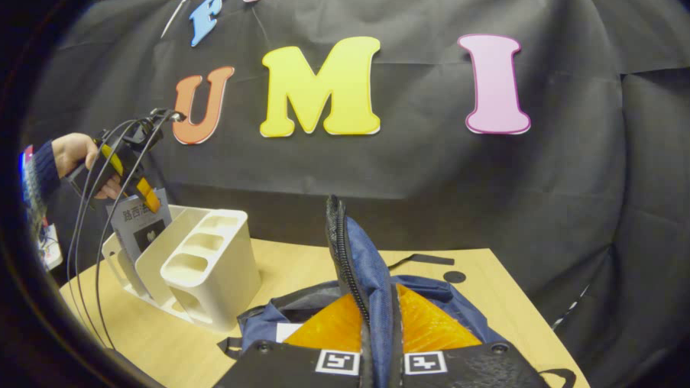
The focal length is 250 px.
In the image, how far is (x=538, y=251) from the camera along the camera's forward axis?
53.2cm

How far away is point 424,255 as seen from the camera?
636mm

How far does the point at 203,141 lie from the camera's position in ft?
2.513

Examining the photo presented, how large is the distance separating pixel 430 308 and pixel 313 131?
621mm

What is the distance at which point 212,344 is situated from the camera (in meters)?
0.310

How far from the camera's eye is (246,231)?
1.547ft

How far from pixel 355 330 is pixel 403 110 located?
1.916 feet

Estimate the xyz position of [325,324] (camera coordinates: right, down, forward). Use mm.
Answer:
(-10, 65, 97)

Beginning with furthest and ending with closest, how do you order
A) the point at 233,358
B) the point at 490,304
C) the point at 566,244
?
the point at 566,244 → the point at 490,304 → the point at 233,358

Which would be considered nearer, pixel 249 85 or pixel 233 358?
pixel 233 358

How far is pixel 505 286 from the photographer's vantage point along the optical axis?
0.450 meters

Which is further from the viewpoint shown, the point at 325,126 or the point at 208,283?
the point at 325,126

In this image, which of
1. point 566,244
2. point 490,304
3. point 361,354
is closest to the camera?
point 361,354

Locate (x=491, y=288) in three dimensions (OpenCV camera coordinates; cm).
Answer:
(32.0, 24.1, 45.2)

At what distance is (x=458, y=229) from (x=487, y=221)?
0.284 ft

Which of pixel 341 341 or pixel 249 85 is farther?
pixel 249 85

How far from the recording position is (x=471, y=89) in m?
0.495

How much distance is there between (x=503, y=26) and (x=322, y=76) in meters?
0.533

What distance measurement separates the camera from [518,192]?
53.5cm

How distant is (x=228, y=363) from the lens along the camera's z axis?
10.73 inches

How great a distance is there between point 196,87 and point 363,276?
3.260 feet

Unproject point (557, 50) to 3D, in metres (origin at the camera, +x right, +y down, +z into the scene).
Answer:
(0.542, -0.451, 0.373)

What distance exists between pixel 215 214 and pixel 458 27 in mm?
795
